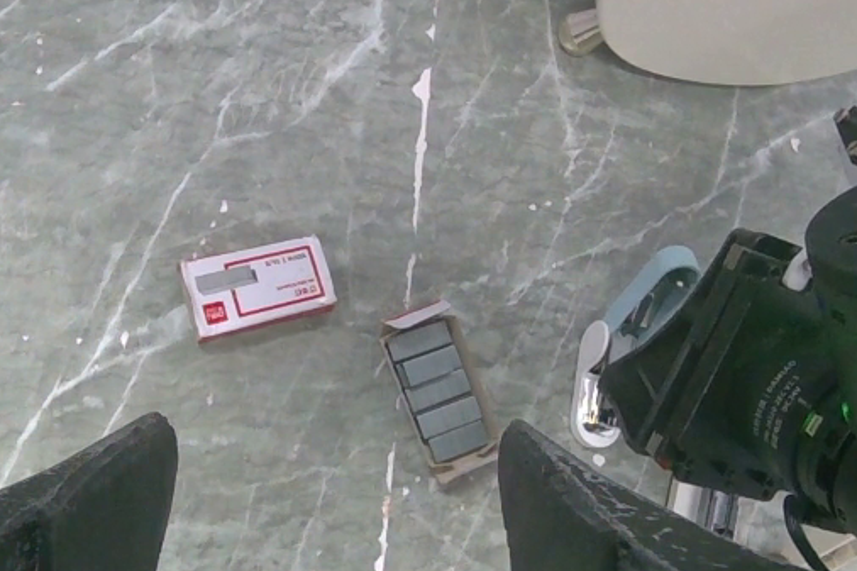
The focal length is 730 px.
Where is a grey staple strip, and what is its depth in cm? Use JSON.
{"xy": [427, 338], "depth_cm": 37.7}
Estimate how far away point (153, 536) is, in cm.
13.3
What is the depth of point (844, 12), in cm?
38.2
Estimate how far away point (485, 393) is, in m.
0.386
